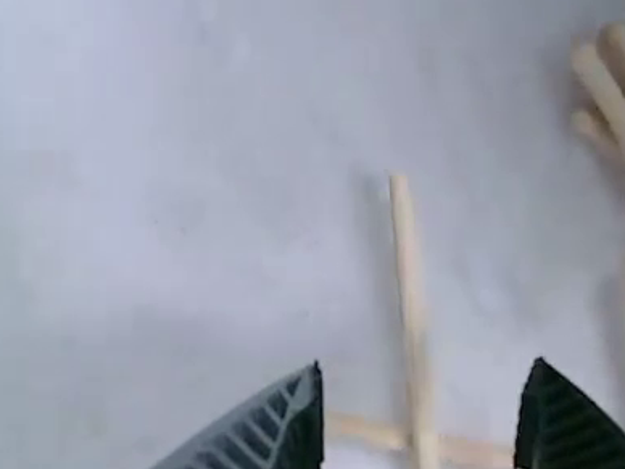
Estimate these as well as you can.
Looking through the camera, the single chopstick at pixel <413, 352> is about 15.7 centimeters away.
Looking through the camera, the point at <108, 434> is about 17.7 centimeters away.
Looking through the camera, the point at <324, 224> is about 16.0 centimeters away.
